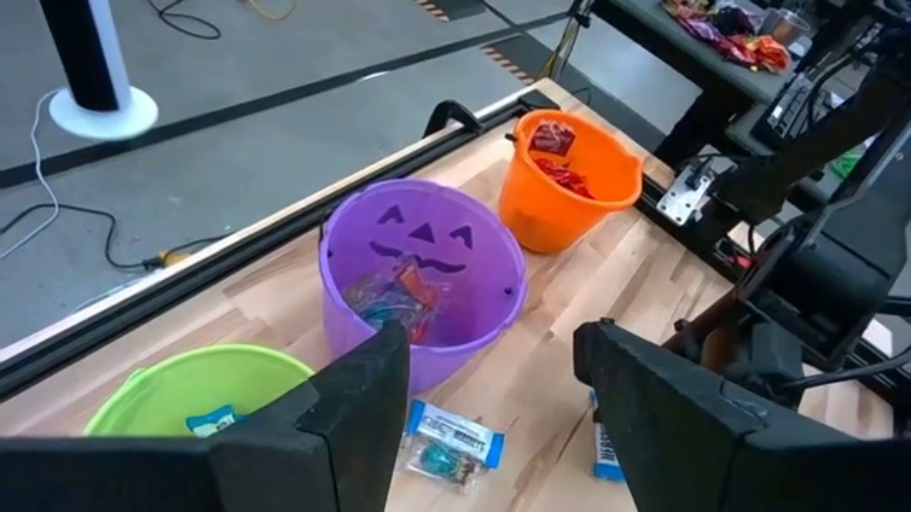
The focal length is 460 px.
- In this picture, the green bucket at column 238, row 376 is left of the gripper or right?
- Left
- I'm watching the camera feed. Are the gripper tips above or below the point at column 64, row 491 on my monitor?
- Above
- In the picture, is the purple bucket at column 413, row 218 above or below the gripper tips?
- Above
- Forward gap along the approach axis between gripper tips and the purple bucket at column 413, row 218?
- About 0.352 m
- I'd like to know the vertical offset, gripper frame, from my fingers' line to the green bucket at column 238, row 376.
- Down 0.134 m
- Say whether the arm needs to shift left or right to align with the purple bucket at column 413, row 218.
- Left
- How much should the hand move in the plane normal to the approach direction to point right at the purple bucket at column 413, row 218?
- Left 0.058 m; down 0.063 m
